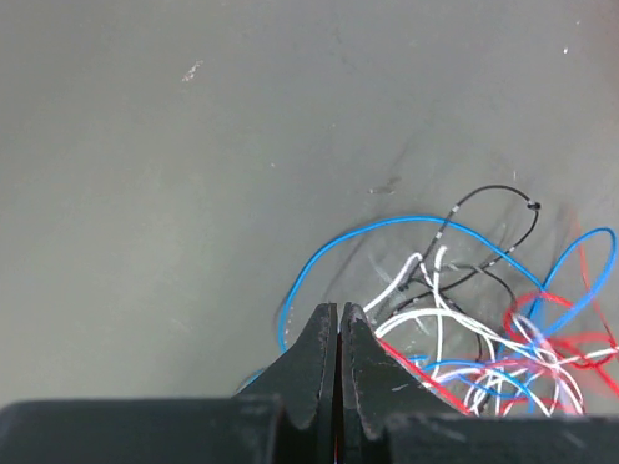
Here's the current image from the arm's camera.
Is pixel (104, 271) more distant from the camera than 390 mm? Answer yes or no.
no
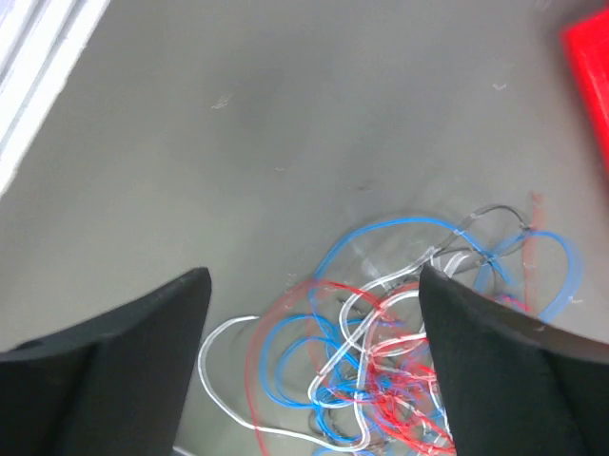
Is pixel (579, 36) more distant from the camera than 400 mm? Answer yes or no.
no
